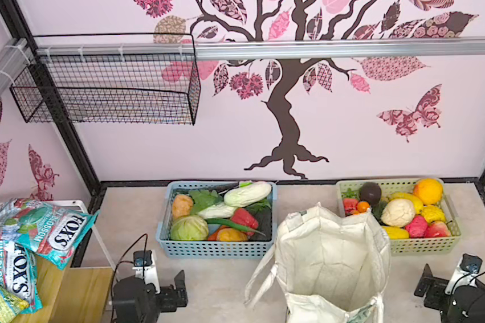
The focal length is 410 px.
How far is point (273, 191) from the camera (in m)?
1.097
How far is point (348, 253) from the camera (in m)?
0.975
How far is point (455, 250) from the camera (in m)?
1.061
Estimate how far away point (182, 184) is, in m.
1.129
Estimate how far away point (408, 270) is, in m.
1.042
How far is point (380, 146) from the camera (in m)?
1.190
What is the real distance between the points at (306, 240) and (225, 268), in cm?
23.7
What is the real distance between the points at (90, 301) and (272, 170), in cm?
63.5
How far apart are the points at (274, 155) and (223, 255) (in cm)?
35.2
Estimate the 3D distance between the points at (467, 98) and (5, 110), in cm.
109.3
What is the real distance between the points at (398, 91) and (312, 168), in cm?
32.0
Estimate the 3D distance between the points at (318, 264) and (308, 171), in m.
0.337
